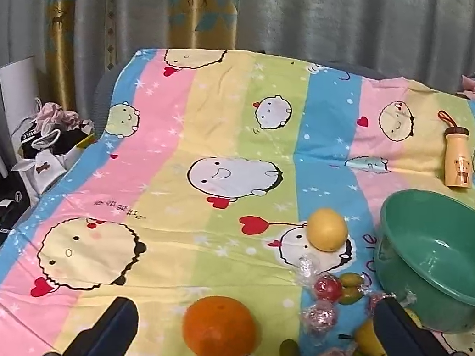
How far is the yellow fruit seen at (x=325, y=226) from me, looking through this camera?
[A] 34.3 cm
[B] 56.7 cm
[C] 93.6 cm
A
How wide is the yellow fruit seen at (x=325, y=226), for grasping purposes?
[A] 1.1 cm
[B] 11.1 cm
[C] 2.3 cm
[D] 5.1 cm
D
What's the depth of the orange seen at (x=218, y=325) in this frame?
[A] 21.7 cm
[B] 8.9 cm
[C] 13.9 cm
A
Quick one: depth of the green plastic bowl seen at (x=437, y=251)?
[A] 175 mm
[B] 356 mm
B
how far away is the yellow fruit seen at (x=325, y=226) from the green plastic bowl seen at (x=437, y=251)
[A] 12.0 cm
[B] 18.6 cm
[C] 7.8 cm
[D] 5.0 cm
B
